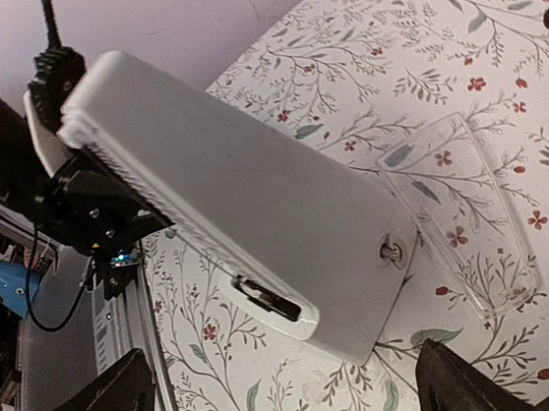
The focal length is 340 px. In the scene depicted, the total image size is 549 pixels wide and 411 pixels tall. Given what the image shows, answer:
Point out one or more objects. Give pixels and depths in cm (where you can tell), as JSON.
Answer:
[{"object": "clear plastic cover", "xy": [463, 219]}, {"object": "metronome", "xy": [231, 199], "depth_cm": 11.8}]

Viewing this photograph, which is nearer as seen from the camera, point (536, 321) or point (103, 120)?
point (103, 120)

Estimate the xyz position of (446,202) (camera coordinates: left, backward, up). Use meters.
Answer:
(-0.116, -0.207, 0.002)

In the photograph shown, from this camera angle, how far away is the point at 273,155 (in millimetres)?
127

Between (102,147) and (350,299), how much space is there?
133mm

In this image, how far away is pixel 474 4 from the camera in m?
0.267

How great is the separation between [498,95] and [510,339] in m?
0.180

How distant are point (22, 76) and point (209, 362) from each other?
0.566m

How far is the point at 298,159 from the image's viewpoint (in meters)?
0.135

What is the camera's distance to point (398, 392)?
0.168m

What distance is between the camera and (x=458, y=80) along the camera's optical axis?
0.796 feet

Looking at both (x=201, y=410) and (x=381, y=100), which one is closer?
(x=201, y=410)

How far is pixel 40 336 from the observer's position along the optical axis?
532 millimetres

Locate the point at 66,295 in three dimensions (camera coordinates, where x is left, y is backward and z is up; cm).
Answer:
(37.9, -51.6, -16.5)

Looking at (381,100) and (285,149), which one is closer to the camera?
(285,149)

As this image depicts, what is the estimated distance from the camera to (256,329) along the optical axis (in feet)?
0.828

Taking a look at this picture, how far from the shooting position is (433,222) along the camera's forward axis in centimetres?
20.6

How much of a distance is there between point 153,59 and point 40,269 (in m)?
0.559
